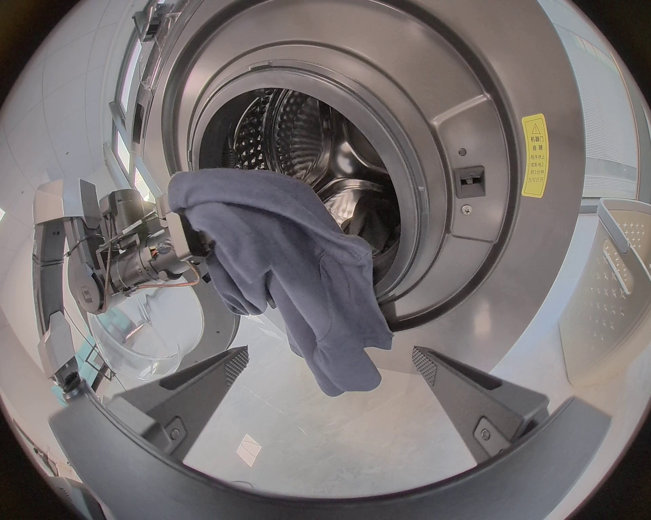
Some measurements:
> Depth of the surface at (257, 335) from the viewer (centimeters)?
74.3 centimeters
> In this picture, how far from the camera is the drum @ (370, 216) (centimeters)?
31.6 centimeters
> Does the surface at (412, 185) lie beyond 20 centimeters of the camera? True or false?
false
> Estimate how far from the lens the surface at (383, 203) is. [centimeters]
33.4 centimeters
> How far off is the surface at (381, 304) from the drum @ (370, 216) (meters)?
0.165 meters
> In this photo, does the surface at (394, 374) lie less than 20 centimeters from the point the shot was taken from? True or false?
false
